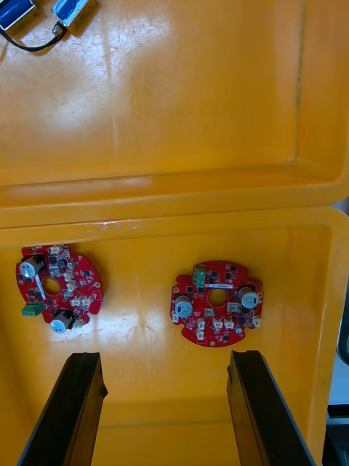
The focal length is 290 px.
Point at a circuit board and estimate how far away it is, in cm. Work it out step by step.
Location: (216, 303)
Opposite edges: (171, 300), (261, 307)
Size in pixels = √((261 - 171)² + (307 - 300)²) = 90 px
Physical size ≈ 8.9 cm
Distance = focal length × physical size / size in pixels = 290 × 8.9 / 90 = 28.7 cm
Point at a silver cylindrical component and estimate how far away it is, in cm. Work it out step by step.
Location: (182, 306)
Opposite edges: (183, 295), (183, 317)
Size in pixels = 317 - 295 = 22 px
Physical size ≈ 2.0 cm
Distance = focal length × physical size / size in pixels = 290 × 2.0 / 22 = 26.4 cm
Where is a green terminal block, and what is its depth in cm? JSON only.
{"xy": [29, 309], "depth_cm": 27.9}
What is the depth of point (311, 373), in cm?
24.4
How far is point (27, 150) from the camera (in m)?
0.24
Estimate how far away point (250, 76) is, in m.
0.23
